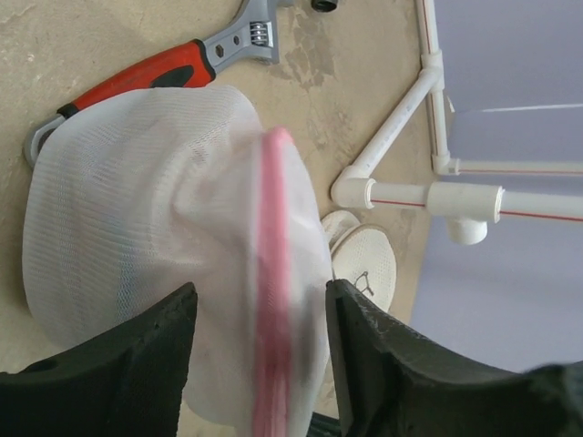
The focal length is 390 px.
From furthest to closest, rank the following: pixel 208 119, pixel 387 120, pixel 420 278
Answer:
pixel 420 278
pixel 387 120
pixel 208 119

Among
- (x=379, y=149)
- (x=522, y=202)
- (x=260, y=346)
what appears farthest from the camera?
(x=379, y=149)

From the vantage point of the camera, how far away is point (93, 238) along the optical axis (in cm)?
14.9

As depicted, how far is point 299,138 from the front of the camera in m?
0.39

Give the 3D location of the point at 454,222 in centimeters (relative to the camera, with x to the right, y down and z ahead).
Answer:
(15.5, 0.4, 37.5)

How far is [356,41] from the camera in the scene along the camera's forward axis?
46.8cm

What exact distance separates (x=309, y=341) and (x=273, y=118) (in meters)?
0.26

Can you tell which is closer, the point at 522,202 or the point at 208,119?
the point at 208,119

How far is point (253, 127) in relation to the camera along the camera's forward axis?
0.536 ft

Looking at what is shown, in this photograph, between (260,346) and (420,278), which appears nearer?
(260,346)

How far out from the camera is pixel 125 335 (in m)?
0.09

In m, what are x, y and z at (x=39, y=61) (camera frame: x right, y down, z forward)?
(-0.127, -0.079, 0.194)

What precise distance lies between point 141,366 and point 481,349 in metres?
0.76

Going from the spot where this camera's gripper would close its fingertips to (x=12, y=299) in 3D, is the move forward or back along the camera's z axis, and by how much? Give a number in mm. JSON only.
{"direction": "forward", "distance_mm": 47}

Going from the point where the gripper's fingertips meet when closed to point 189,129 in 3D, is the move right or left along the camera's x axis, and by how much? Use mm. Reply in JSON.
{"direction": "left", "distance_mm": 31}

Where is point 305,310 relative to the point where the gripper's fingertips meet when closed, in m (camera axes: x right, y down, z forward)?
(0.014, 0.005, -0.015)

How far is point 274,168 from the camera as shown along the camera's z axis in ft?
0.44

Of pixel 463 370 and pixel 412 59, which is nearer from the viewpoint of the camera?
pixel 463 370

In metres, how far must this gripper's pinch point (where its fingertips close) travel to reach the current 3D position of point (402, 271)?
0.59

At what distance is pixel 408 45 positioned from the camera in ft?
1.99

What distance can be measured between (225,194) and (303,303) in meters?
0.05

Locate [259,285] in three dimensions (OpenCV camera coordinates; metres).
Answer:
(-0.010, 0.022, 0.126)

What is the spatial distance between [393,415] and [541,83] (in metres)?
0.88

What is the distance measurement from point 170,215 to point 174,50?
0.15 m

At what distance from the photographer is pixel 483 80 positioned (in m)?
0.79

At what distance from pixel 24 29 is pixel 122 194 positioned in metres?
0.11

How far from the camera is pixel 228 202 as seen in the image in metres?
0.13
